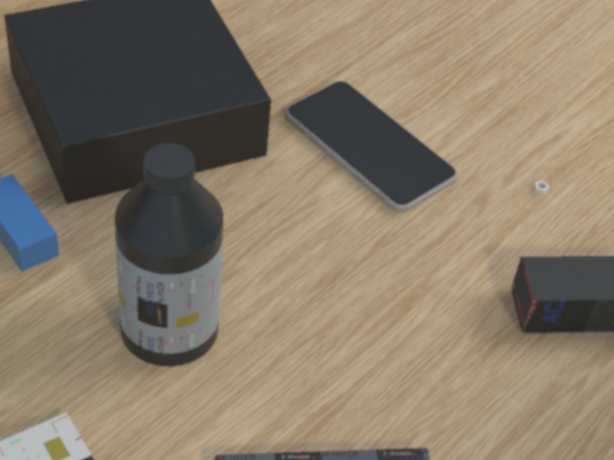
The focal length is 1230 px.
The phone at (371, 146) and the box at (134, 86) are 8 inches apart.
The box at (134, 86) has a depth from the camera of 36 inches.
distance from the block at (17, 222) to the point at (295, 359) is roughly 9 inches
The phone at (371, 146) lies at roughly 38 inches from the camera.
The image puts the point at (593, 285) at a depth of 34 inches.
